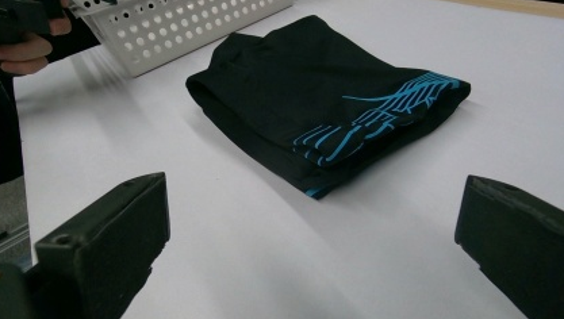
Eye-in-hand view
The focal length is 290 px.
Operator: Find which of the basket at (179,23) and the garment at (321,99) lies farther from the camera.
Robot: I'd go with the basket.
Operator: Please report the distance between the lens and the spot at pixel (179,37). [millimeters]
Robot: 376 millimeters, roughly.
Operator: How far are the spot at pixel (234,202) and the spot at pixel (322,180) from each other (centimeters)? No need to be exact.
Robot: I'd say 6 centimeters.
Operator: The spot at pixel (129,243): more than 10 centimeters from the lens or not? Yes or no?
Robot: no
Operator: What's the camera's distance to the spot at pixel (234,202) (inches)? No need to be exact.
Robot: Depth: 8 inches.
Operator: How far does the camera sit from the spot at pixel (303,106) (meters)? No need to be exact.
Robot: Its depth is about 0.23 meters.
